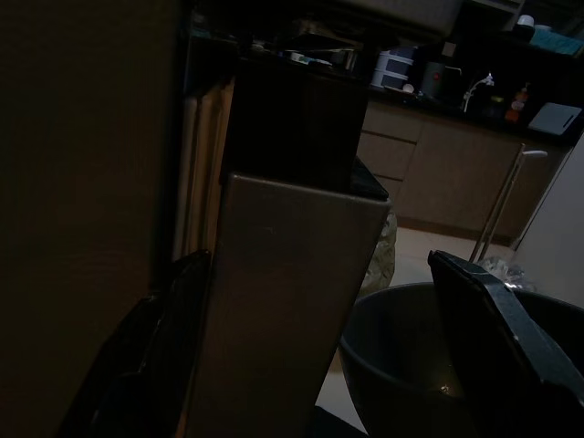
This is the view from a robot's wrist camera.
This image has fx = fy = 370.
- 3D dist the surface at (206, 216) to the surface at (315, 267): 3.9 cm
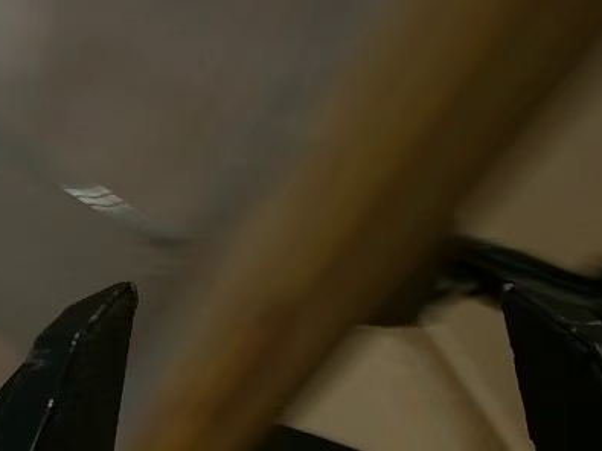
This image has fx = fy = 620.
- 3D dist the surface at (75, 404) to the surface at (590, 361): 6.7 cm
